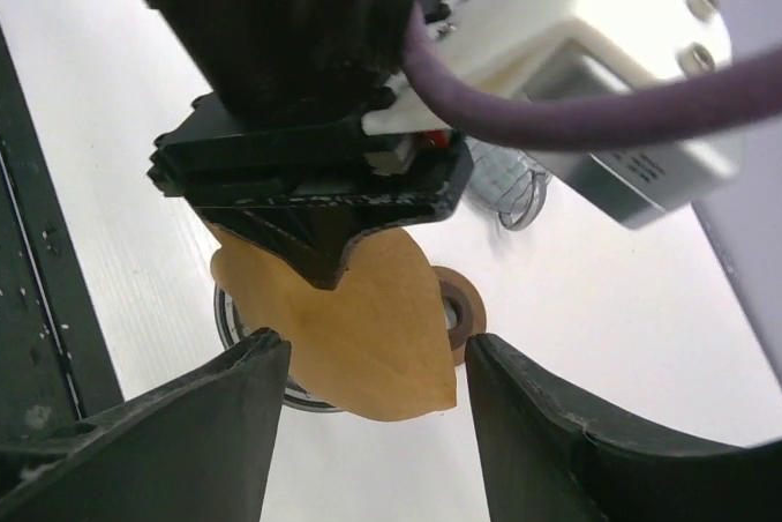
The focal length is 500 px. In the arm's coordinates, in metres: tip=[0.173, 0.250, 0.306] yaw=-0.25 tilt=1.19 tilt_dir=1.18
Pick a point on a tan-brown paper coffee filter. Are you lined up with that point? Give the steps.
Tan-brown paper coffee filter: pixel (362, 329)
Going straight down, the gripper lands at: (328, 360)
Gap right in the picture ≈ 0.012 m
Gap up in the picture ≈ 0.012 m
Picture right, in the arm's axes = (cos(yaw), sin(yaw)) = (cos(-0.25), sin(-0.25)) = (0.969, -0.247)
Picture up, in the arm's axes = (-sin(yaw), cos(yaw)) = (0.247, 0.969)
Move = gap right * picture right + gap up * picture up = 0.012 * (0.969, -0.247) + 0.012 * (0.247, 0.969) = (0.015, 0.009) m
Target = tip + move = (0.173, 0.250) + (0.015, 0.009) = (0.188, 0.259) m
Distance to move = sqrt(0.015^2 + 0.009^2) = 0.017 m
Lined up (within 0.02 m)? 0.017 < 0.02, so yes
